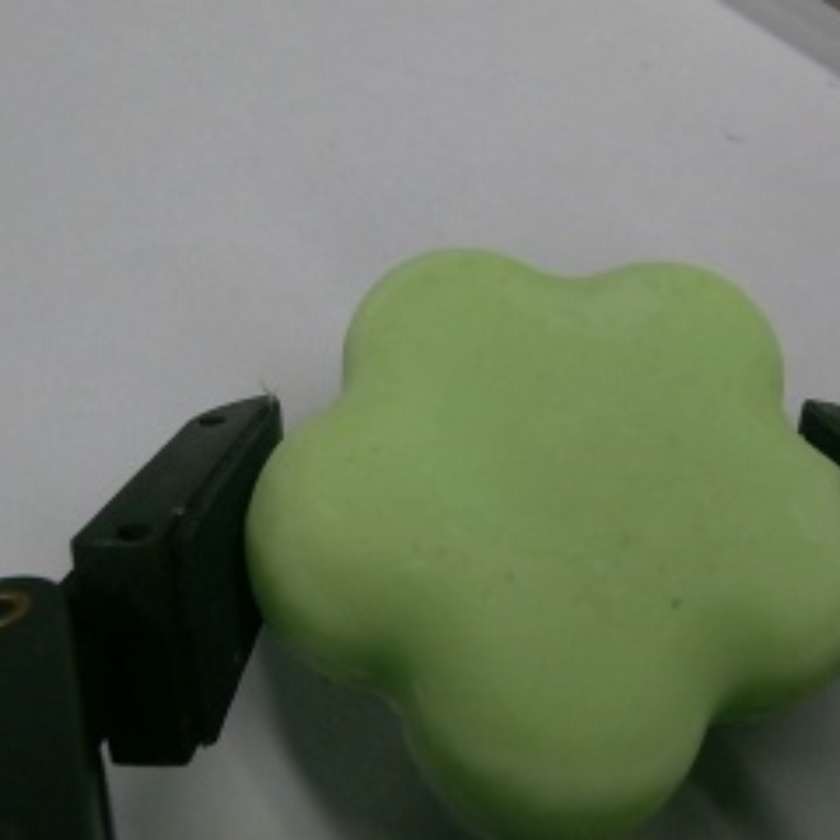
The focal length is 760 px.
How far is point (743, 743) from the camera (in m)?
0.10
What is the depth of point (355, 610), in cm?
6.4
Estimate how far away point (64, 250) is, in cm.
13.3
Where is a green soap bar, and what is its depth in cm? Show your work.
Pixel: (561, 547)
Endpoints: (361, 313), (757, 709)
Span in the image = sqrt((757 - 361)**2 + (709 - 313)**2) = 560 px
Real span ~ 5.1 cm
Depth = focal length * real span / span in the image = 760 * 5.1 / 560 = 6.9 cm
